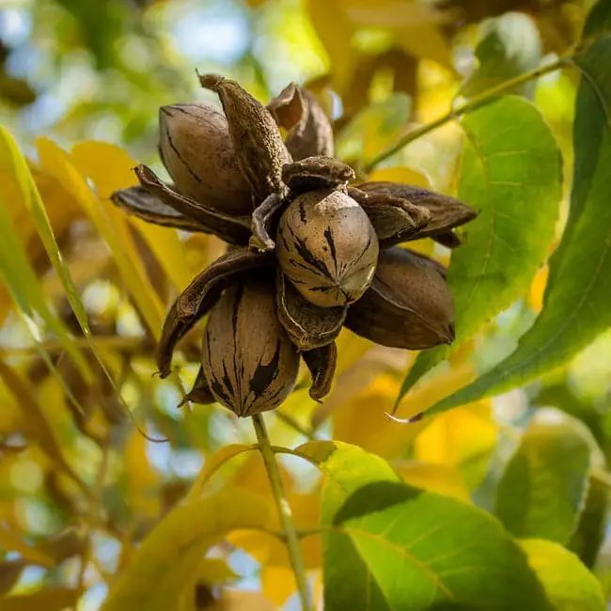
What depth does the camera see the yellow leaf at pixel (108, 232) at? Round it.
33 cm
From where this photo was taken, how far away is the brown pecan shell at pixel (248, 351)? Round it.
29 cm
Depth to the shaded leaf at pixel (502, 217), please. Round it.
34 cm
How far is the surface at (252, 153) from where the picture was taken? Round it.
30 cm
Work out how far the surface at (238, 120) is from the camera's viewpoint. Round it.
30 cm
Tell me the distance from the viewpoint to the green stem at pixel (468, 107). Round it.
35 cm
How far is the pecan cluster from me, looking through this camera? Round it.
29 cm
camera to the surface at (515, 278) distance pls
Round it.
34 cm
